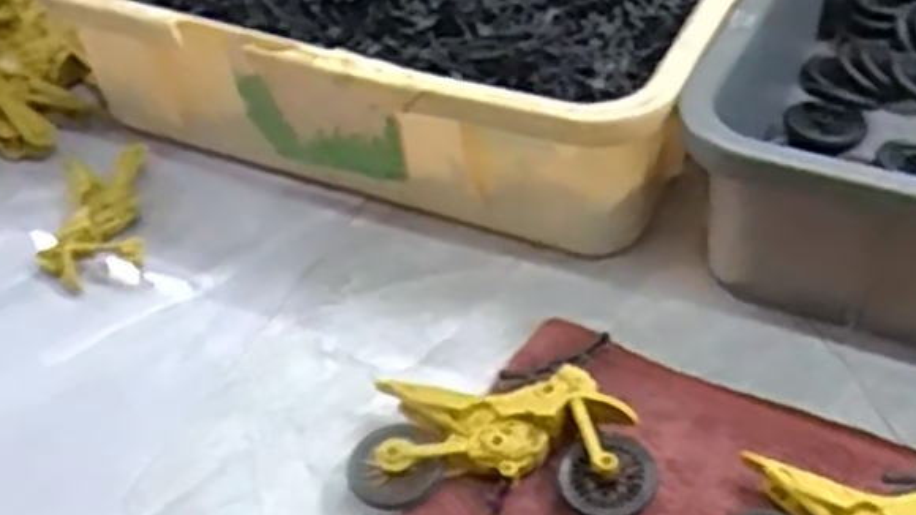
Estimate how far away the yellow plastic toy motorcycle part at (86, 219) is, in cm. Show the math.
Opposite edges: (78, 162), (78, 293)
True span ~ 6.8 cm
Span in the image = 293 - 162 = 131 px
Focal length ~ 1140 px
Distance = focal length * true span / span in the image = 1140 * 6.8 / 131 = 59.2 cm
